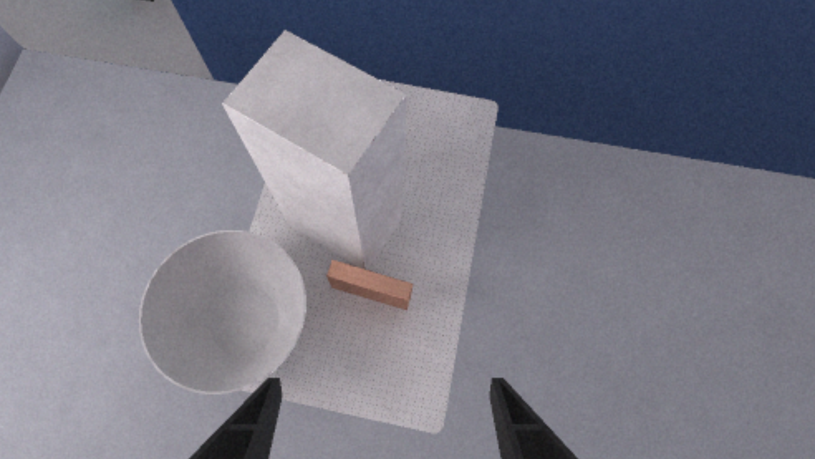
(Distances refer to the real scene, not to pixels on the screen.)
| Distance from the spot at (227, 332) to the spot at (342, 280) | 15.0 centimetres |
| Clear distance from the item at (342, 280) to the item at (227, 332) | 2.8 centimetres |
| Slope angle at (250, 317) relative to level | 0° |
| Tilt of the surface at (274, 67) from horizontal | 0° |
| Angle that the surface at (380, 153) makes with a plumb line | 0° |
